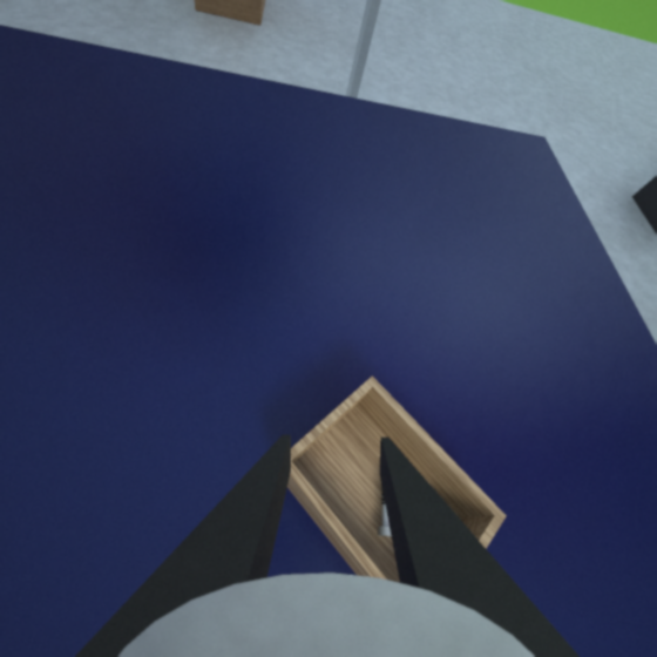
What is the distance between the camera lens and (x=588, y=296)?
38.9 cm

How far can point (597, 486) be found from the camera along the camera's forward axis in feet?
0.914

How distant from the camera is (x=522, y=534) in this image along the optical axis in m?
0.249

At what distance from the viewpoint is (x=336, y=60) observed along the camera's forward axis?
7.095 ft

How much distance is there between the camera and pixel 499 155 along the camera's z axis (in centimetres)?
50.1

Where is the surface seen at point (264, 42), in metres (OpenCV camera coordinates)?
(-0.388, -1.733, 2.096)

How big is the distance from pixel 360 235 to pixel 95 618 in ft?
1.150

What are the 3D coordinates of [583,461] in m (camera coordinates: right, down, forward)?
(0.212, 0.110, 0.287)

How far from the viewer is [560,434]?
0.968 ft

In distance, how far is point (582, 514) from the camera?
10.42 inches

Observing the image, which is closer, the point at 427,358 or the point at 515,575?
the point at 515,575

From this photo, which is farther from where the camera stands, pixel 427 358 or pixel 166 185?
pixel 166 185

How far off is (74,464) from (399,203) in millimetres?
384

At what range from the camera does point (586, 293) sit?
390mm

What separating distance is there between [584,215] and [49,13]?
269.7 centimetres

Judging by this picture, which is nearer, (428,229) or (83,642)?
(83,642)

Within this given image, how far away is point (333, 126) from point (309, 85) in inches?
73.64
